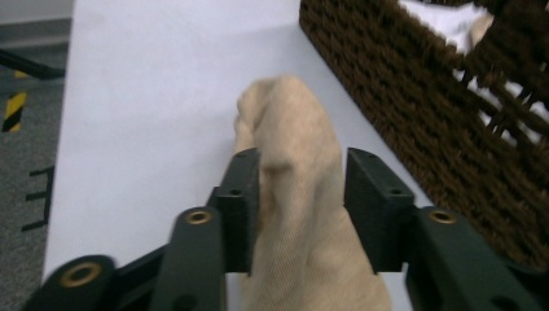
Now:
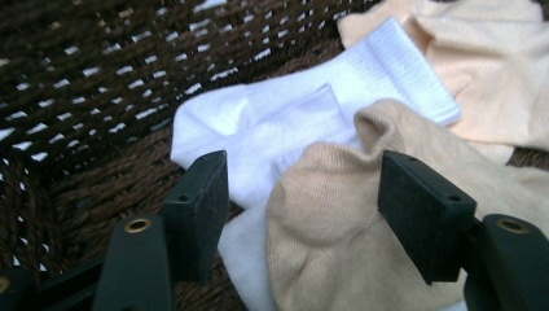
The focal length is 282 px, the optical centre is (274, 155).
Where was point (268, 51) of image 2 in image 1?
out of view
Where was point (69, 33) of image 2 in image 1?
out of view
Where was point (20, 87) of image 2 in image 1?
out of view
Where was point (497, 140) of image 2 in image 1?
out of view
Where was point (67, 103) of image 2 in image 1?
out of view
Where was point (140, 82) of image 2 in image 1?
out of view
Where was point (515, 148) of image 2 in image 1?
out of view
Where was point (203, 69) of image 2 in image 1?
out of view
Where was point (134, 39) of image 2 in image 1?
out of view
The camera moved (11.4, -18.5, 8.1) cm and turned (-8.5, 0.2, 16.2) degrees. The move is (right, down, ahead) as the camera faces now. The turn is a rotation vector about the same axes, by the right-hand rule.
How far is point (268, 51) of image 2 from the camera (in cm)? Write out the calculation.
Same point in image 1: out of view, so can't triangulate
Estimated depth ≈ 18.5 cm
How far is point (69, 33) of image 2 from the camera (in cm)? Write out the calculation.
Same point in image 1: out of view, so can't triangulate
Estimated depth ≈ 11.7 cm
